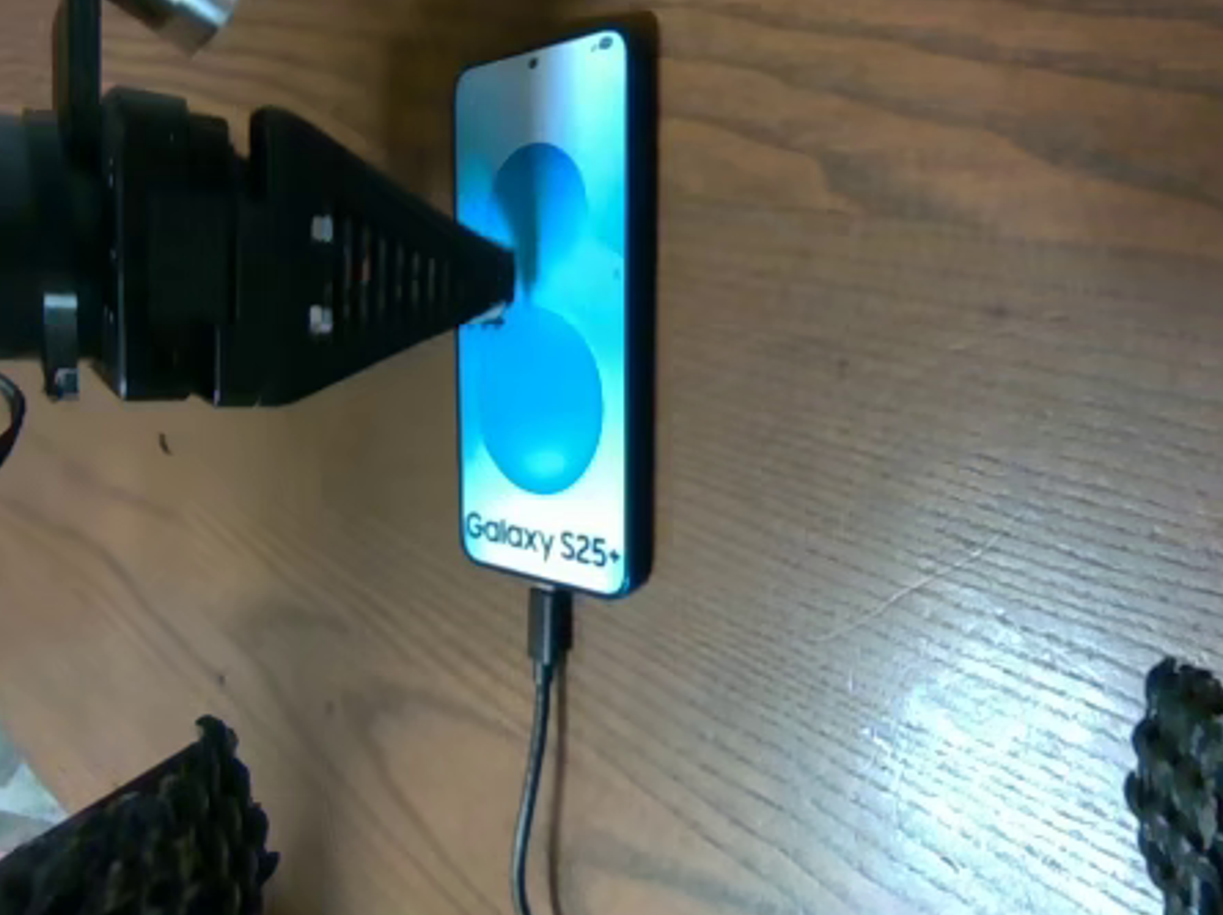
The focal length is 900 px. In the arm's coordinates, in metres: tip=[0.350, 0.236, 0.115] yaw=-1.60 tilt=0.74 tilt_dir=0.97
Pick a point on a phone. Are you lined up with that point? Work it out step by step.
Phone: pixel (553, 105)
Where the gripper would land if lowered vertically: (1021, 601)
Gap right in the image ≈ -0.127 m
Gap up in the image ≈ 0.127 m
Image right, in the arm's axes = (cos(yaw), sin(yaw)) = (cos(-1.60), sin(-1.60)) = (-0.029, -1.000)
Image up, in the arm's axes = (-sin(yaw), cos(yaw)) = (1.000, -0.029)
Move = gap right × image right + gap up × image up = -0.127 × (-0.029, -1.000) + 0.127 × (1.000, -0.029) = (0.131, 0.123) m
New position = tip + move = (0.350, 0.236) + (0.131, 0.123) = (0.481, 0.359) m
Distance to move = √(0.131² + 0.123²) = 0.180 m
Lined up (within 0.02 m)? 0.180 ≥ 0.02, so no
